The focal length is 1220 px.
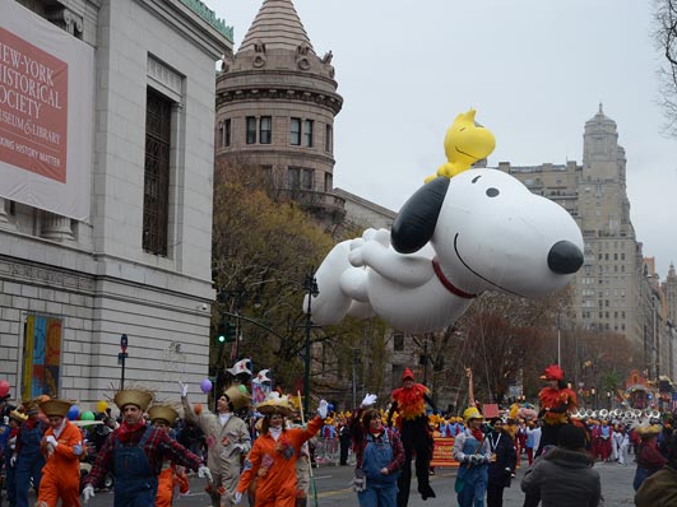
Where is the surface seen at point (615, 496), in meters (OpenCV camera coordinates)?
(5.82, 5.11, 25.71)

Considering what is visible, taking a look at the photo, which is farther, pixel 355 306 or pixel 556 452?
pixel 355 306

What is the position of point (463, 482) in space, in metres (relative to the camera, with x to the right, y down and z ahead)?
(1.80, 3.30, 17.64)

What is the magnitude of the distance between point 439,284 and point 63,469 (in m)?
5.52

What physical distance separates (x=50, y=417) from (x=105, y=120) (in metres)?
23.7

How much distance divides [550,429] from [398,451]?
97.6 inches

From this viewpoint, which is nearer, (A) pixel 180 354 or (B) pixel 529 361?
(A) pixel 180 354

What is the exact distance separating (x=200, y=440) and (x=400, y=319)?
10.9 metres

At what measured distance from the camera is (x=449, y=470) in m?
36.2

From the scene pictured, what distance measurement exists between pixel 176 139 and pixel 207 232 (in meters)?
3.83

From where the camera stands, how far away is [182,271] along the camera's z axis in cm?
4169

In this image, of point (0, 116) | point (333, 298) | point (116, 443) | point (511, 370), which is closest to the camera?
point (116, 443)

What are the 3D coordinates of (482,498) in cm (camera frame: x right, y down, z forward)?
(206, 351, 1750)

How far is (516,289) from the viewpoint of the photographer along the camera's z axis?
50.0ft

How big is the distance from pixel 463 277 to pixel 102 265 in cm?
2208

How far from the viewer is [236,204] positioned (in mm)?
52406

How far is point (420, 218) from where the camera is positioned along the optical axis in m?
15.5

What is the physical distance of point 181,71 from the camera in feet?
138

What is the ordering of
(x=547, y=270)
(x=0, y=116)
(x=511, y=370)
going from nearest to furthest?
(x=547, y=270) → (x=0, y=116) → (x=511, y=370)

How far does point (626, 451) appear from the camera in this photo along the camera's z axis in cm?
5513

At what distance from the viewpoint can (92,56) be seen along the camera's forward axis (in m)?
36.2

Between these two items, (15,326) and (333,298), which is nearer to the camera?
(333,298)

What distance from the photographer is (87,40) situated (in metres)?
36.3
